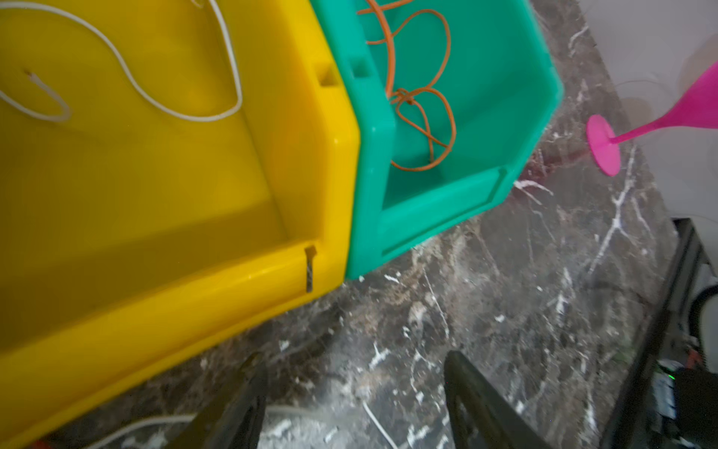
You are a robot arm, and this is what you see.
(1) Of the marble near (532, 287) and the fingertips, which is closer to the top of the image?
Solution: the marble near (532, 287)
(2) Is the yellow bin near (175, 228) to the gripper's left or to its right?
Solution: left
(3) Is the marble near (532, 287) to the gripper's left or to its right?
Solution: right
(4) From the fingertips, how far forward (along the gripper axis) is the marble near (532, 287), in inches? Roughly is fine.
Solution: 4 in
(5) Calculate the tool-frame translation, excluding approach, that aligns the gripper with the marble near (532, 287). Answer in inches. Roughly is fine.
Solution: right: 6 in / down: 2 in
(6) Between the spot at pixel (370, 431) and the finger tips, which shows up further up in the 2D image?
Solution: the finger tips
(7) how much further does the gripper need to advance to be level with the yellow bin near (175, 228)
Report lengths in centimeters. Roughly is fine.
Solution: 3 cm
